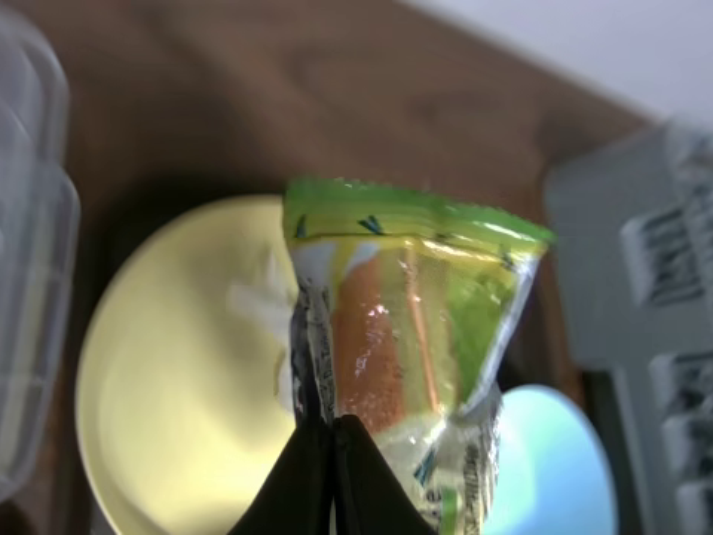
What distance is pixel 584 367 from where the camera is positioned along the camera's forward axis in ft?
1.23

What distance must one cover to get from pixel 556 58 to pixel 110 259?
0.43 metres

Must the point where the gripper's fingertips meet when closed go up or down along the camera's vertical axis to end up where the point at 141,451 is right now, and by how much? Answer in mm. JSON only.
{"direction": "down", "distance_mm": 43}

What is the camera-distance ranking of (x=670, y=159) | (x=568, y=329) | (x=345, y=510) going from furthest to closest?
(x=568, y=329), (x=670, y=159), (x=345, y=510)

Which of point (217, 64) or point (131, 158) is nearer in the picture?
point (131, 158)

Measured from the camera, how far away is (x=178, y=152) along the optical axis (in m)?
0.25

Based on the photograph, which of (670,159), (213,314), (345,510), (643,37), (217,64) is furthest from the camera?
(643,37)

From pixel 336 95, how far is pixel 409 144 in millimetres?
62

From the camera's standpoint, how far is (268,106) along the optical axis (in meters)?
0.28

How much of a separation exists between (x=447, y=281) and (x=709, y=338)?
0.918 feet

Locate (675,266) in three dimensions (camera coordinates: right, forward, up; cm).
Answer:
(20.9, 33.0, 0.0)

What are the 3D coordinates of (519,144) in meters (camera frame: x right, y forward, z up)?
(0.135, 0.412, 0.102)

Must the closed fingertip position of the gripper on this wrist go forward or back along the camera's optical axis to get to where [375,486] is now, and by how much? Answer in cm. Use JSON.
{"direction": "back", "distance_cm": 3.1}

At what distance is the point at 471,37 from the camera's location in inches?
16.27

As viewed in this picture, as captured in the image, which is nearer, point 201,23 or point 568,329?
point 201,23

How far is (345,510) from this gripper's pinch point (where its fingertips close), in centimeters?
3.3

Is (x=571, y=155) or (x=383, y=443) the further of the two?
(x=571, y=155)

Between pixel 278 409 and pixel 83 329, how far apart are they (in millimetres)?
97

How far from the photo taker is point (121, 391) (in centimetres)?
19.4

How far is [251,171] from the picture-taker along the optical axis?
266 millimetres

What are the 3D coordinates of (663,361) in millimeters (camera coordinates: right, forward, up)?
(199, 325, -61)

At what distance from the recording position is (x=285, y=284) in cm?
24.7

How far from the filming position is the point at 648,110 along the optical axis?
561mm

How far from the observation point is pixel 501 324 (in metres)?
0.12

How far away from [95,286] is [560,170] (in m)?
0.37

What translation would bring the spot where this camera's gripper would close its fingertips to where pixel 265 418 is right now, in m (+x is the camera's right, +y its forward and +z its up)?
(-0.037, 0.137, -0.039)

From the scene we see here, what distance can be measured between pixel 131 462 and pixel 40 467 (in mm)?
34
